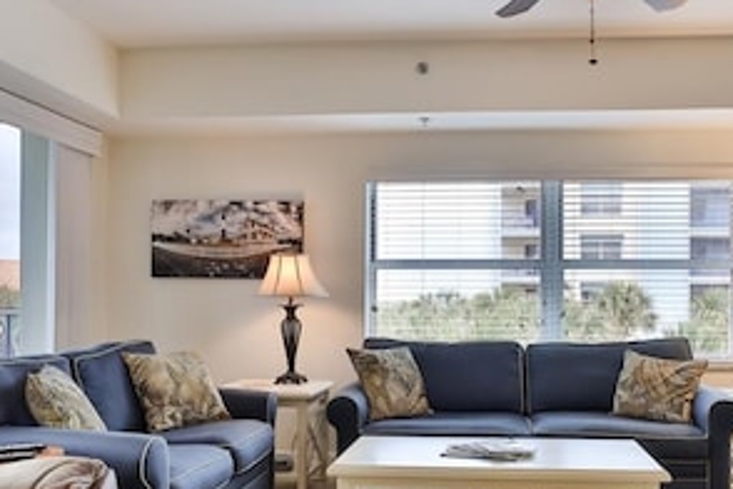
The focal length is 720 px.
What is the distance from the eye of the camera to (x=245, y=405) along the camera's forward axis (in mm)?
3749

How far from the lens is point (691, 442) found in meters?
3.27

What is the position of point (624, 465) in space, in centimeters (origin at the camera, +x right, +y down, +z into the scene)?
(91, 78, 239)

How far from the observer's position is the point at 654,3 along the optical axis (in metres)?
2.75

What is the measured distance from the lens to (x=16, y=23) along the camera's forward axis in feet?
11.8

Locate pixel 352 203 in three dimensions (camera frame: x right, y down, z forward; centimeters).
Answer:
(-6, -25, 477)

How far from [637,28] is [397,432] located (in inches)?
97.1

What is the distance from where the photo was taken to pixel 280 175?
4.86 meters

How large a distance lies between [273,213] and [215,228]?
40 cm

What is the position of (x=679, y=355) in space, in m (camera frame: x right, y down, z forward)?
(1.84, 0.65, 3.98)

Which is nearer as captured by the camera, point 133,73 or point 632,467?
point 632,467

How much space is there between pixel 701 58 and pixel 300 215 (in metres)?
2.59

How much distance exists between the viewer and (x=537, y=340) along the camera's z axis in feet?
14.9

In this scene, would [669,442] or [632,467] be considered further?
[669,442]

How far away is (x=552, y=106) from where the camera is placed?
4.04 m

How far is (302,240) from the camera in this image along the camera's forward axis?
4797 mm

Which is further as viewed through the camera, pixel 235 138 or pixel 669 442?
pixel 235 138

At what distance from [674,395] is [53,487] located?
9.80ft

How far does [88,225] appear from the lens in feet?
15.5

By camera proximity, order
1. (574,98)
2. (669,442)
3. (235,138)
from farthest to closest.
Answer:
(235,138) > (574,98) > (669,442)

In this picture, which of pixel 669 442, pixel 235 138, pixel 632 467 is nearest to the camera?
pixel 632 467

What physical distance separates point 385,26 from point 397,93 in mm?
387

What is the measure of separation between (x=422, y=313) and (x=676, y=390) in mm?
1711
